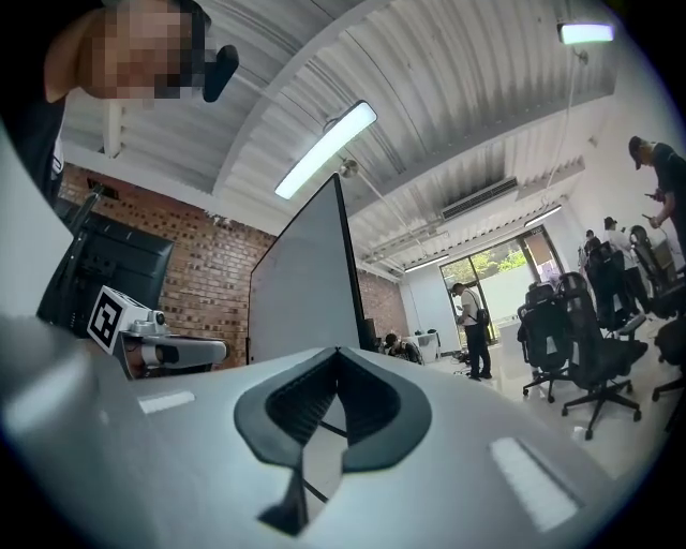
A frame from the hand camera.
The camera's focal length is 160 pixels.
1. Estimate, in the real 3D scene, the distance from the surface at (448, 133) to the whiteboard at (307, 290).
Just about 2008 millimeters.
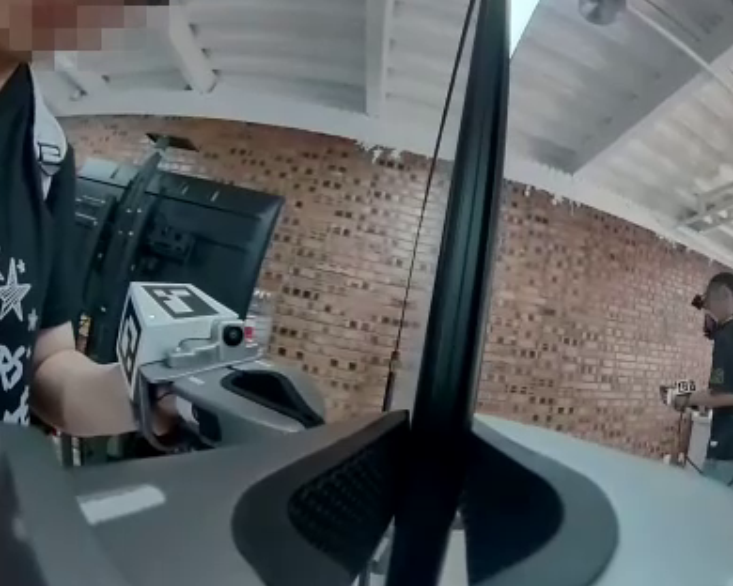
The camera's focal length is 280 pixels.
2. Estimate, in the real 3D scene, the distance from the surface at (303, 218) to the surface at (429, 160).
Just about 846 millimeters.
